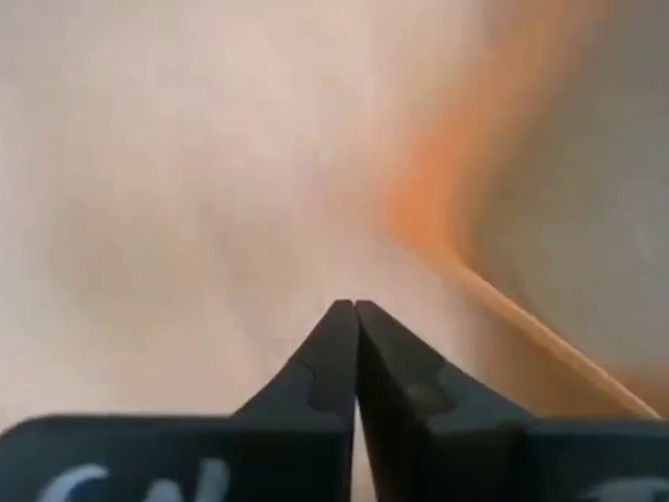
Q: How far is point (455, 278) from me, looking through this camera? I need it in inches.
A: 8.8 in
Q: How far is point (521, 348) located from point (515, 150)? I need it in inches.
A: 3.8 in
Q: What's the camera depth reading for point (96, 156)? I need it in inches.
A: 6.4 in
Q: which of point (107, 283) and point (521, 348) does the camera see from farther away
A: point (521, 348)
